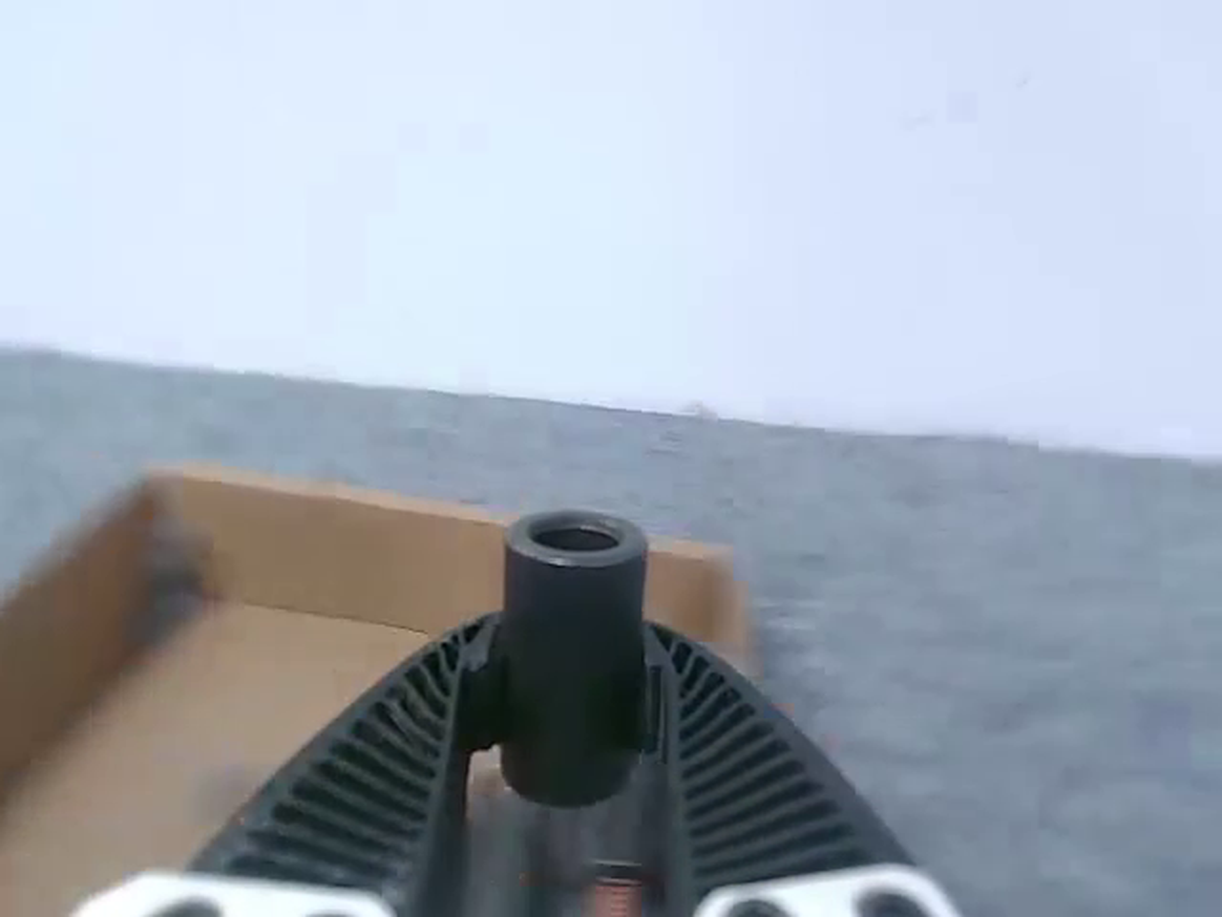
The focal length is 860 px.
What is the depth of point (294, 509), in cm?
21.9
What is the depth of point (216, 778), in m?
0.194
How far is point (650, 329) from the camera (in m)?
0.336
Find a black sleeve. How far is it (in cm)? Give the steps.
Pixel: (573, 640)
Edge pixels: (504, 657), (644, 660)
Size in the image = √((644 - 504)² + (660 - 657)²) = 140 px
True size ≈ 1.8 cm
Distance = focal length × true size / size in the image = 860 × 1.8 / 140 = 11.1 cm
